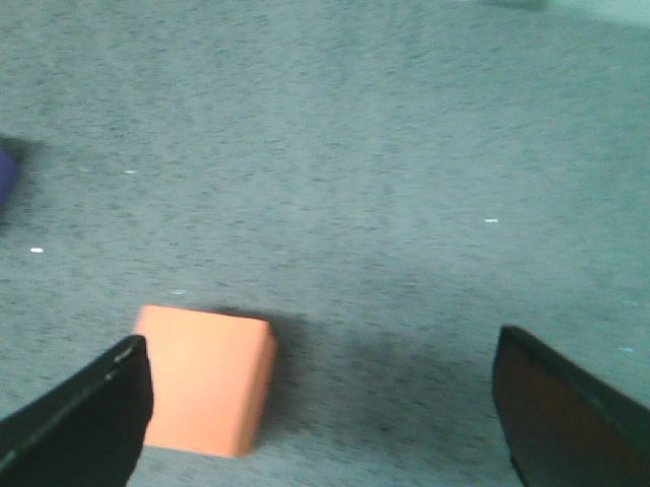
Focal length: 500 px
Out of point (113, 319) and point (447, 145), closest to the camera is point (113, 319).
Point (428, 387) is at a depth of 11.3 in.
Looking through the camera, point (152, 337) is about 9.4 in away.
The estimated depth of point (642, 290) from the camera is 12.4 in.
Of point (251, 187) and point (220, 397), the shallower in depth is point (220, 397).
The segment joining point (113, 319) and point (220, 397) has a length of 4.3 in.
